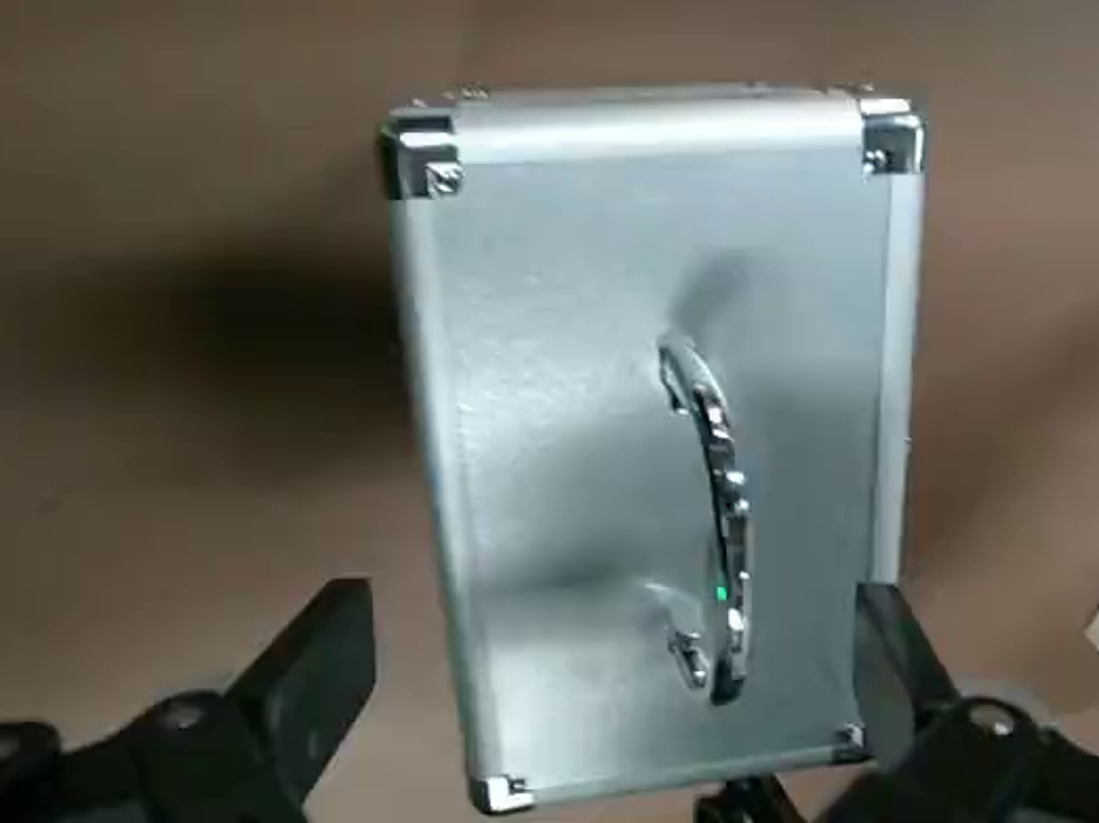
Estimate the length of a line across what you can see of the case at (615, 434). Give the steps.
Actual size ≈ 15.0 cm
Edge pixels: (425, 459), (907, 396)
Size in the image = √((907 - 425)² + (459 - 396)²) = 486 px
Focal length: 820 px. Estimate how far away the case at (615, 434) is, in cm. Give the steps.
Distance = focal length × actual size / size in the image = 820 × 15.0 / 486 = 25.3 cm
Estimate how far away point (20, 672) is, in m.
0.415
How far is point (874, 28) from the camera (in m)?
0.375
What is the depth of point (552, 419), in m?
0.244
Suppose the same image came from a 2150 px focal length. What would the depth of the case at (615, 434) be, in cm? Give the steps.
Distance = focal length × actual size / size in the image = 2150 × 15.0 / 486 = 66.4 cm
